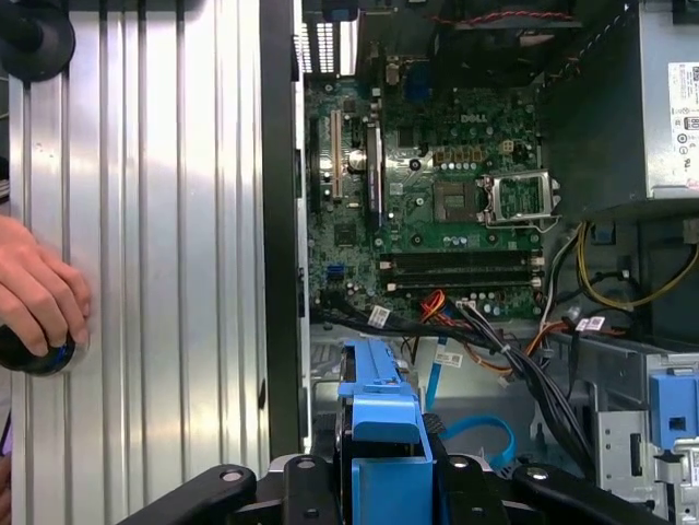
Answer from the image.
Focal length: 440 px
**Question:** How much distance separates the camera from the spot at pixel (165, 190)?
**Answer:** It's 0.45 meters away.

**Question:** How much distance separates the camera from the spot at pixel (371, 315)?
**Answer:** It's 0.36 meters away.

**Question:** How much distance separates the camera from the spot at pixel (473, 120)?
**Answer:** It's 0.44 meters away.

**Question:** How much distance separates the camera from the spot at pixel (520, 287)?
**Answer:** It's 0.43 meters away.

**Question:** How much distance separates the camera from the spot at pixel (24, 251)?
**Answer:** It's 0.40 meters away.

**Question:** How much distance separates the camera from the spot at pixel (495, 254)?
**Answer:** It's 0.43 meters away.

